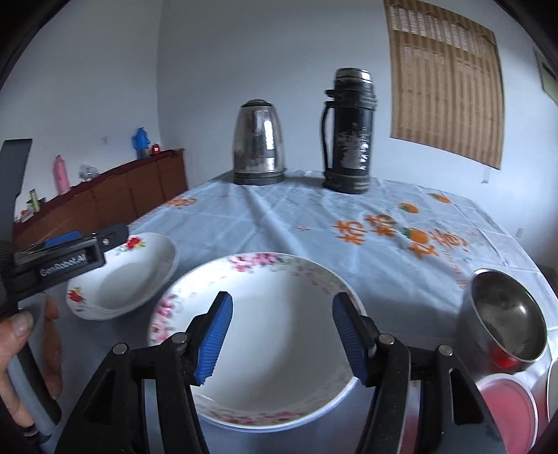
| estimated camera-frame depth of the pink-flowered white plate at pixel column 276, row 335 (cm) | 17.9 |
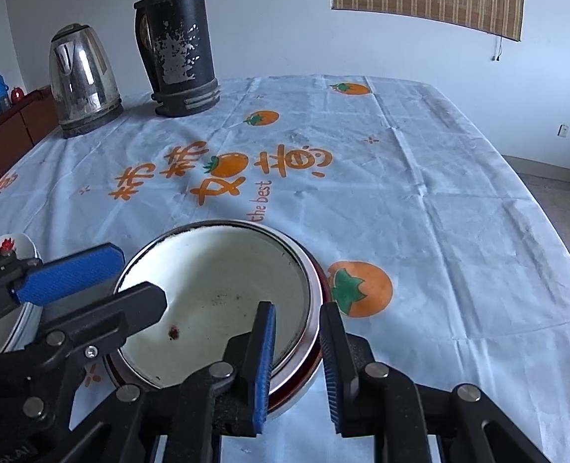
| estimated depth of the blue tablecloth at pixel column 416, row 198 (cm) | 29.9 |
